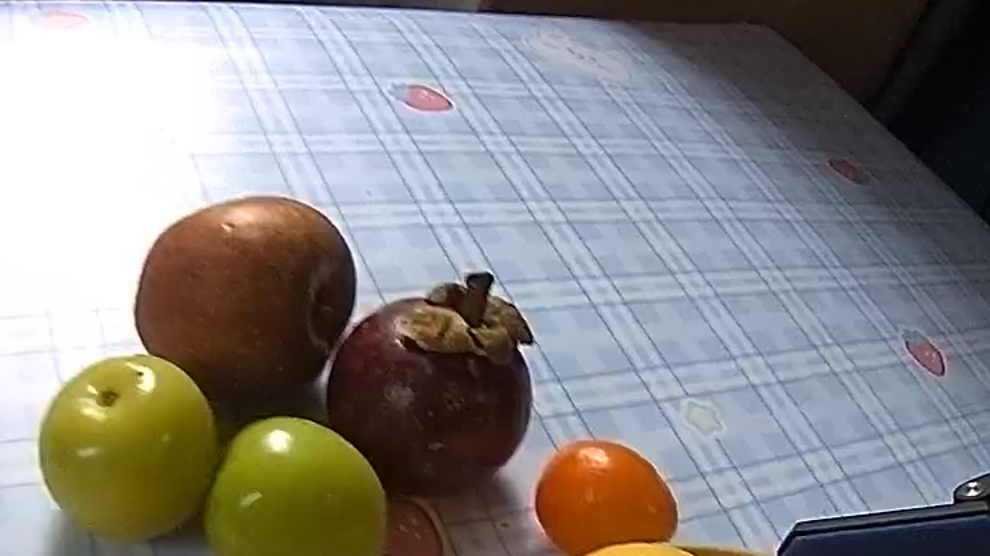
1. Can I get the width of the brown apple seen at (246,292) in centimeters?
Approximately 6.1 cm.
